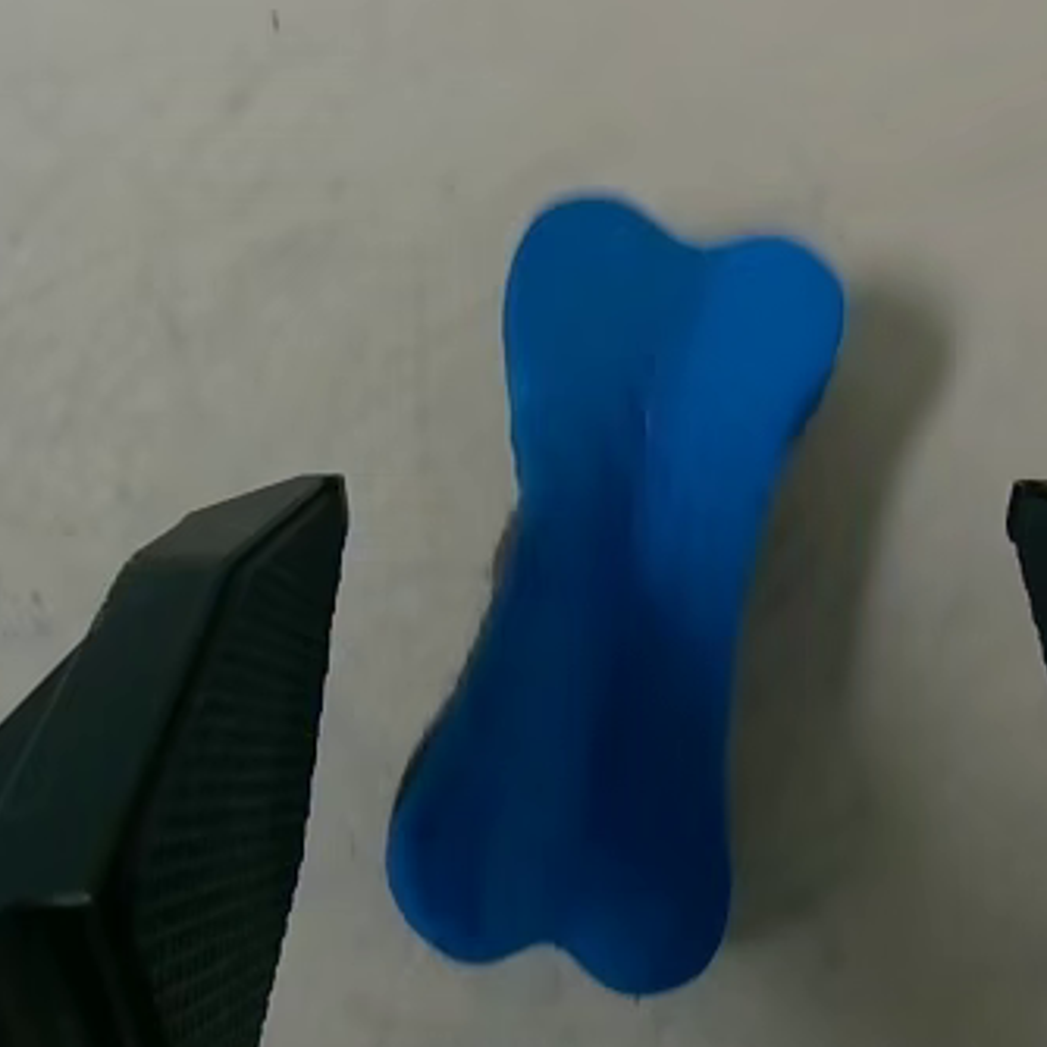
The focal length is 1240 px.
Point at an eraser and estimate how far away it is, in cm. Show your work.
Position in the image: (625, 609)
Endpoints: (546, 940), (682, 239)
Apparent size = √((682 − 546)² + (940 − 239)²) = 714 px
True size ≈ 6.6 cm
Depth = focal length × true size / apparent size = 1240 × 6.6 / 714 = 11.5 cm
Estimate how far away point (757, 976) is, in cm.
10.4
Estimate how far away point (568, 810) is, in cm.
10.0
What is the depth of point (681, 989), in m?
0.10
